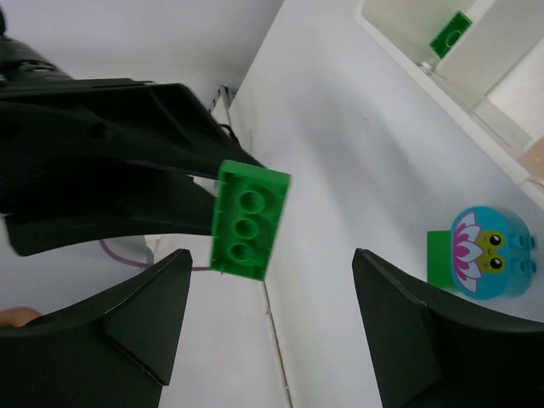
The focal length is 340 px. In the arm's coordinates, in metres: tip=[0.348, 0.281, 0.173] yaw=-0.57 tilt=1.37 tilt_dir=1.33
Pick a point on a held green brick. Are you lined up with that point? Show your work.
Held green brick: pixel (248, 223)
Where the gripper would land, going straight down: (462, 278)
Gap right in the picture ≈ -0.015 m
Gap up in the picture ≈ 0.018 m
Picture right, in the arm's axes = (cos(yaw), sin(yaw)) = (cos(-0.57), sin(-0.57)) = (0.842, -0.540)
Picture up, in the arm's axes = (-sin(yaw), cos(yaw)) = (0.540, 0.842)
Move = gap right * picture right + gap up * picture up = -0.015 * (0.842, -0.540) + 0.018 * (0.540, 0.842) = (-0.003, 0.023) m
New position = tip + move = (0.348, 0.281) + (-0.003, 0.023) = (0.345, 0.304) m
Distance to move = sqrt((-0.003)^2 + 0.023^2) = 0.023 m
Lined up (within 0.02 m)? 0.023 >= 0.02, so no
